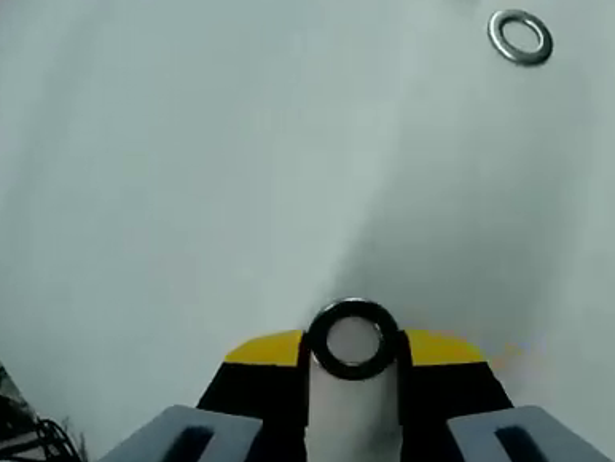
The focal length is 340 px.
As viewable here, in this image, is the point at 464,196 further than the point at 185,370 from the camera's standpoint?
No

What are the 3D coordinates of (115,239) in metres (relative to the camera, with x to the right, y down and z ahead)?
(-0.117, 0.009, 0.182)

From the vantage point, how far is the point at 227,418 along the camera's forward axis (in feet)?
0.227

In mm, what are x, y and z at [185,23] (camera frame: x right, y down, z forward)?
(-86, -133, 182)

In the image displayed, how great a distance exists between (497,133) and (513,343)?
0.322 feet

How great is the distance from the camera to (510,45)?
13.1cm

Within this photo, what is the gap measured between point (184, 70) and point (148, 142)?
48 millimetres

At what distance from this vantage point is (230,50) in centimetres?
17.1

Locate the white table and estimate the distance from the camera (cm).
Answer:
(215, 115), 16.9 cm

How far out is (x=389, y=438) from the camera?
138 millimetres

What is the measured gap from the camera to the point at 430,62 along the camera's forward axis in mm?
142

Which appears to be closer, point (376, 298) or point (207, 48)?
point (376, 298)

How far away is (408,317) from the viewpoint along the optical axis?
0.457 ft

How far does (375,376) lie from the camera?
141mm

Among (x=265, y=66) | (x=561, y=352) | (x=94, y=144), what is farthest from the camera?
(x=94, y=144)

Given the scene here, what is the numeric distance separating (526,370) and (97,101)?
1.006 ft

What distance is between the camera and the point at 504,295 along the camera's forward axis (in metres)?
0.129

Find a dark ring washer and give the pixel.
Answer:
(352, 340)
